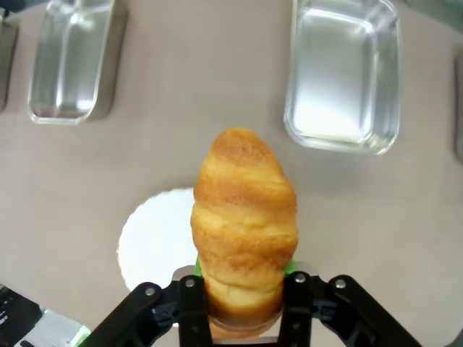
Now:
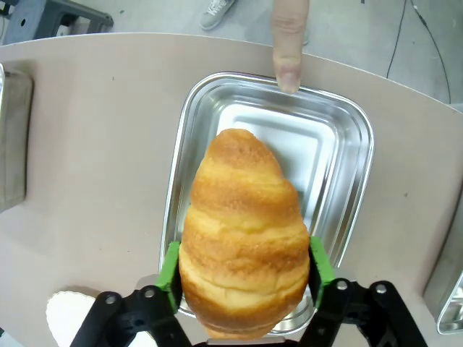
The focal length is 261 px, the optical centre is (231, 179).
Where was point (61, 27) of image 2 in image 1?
hidden
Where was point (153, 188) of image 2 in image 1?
[255, 70]
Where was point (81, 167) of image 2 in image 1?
[184, 65]
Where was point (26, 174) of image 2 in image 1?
[114, 88]
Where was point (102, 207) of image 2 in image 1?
[206, 94]
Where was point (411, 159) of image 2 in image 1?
[418, 47]
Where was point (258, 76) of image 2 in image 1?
out of view
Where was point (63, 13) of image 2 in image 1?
hidden
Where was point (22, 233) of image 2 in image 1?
[98, 153]
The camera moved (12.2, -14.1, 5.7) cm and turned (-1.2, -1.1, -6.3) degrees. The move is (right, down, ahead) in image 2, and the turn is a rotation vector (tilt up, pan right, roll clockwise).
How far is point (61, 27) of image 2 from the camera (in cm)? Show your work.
In image 1: hidden, so can't triangulate
Estimated depth ≈ 99.5 cm
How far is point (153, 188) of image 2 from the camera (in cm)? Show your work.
In image 1: (255, 70)
Lens distortion: too large to triangulate
Estimated depth ≈ 23.6 cm
